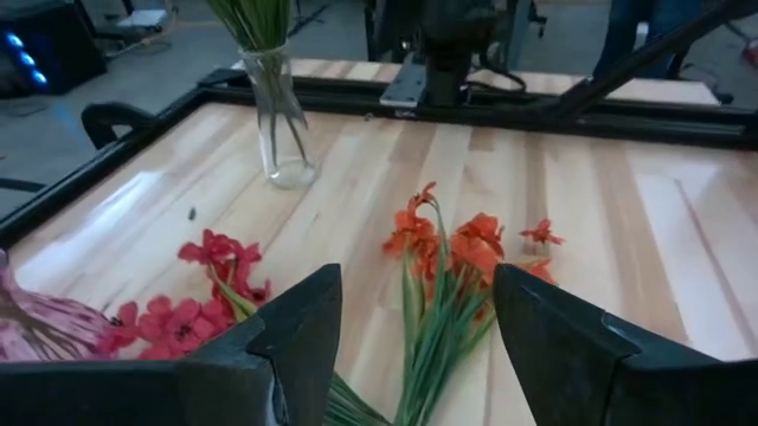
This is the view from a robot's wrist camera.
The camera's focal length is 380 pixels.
Measured from the fingertips, the pink vase is 0.237 metres away.
